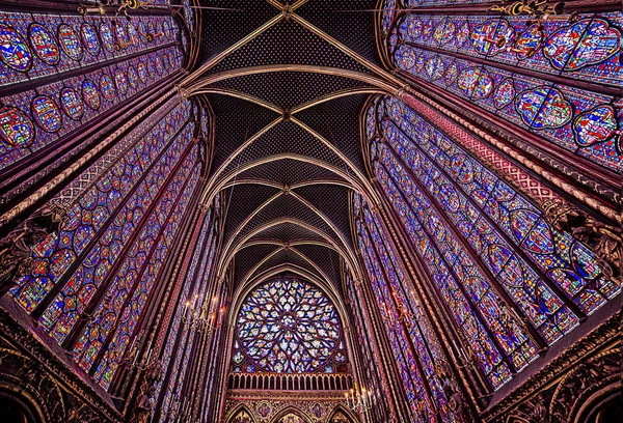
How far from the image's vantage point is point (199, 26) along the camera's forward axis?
38.1ft

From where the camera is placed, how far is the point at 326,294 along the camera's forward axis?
21.2m

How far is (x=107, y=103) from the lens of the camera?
713cm

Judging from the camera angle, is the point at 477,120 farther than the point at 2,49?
Yes

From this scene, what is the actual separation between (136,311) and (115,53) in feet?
21.6

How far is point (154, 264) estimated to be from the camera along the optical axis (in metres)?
9.06

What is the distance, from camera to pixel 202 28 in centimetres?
1172

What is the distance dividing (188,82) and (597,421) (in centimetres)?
1298

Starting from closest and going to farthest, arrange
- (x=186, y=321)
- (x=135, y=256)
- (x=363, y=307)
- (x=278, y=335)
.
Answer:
(x=135, y=256) < (x=186, y=321) < (x=363, y=307) < (x=278, y=335)

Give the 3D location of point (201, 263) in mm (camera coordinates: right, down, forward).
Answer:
(-4928, 2359, 13539)

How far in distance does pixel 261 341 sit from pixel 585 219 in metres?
17.8

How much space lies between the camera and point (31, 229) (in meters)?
4.29

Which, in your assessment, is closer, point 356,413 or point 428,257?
point 428,257

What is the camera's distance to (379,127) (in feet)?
45.1

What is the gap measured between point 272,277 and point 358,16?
16.7 m

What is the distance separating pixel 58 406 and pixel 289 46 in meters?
13.1

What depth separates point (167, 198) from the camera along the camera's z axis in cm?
1029

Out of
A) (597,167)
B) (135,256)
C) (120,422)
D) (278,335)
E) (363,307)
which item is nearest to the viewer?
(597,167)

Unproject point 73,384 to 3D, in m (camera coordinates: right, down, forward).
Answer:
(-4.21, 3.06, 5.32)

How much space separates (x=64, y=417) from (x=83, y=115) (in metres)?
5.71

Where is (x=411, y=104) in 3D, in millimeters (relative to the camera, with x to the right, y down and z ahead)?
(3319, -3559, 9969)

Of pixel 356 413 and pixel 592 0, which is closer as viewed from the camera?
pixel 592 0

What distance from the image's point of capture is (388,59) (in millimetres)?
11852
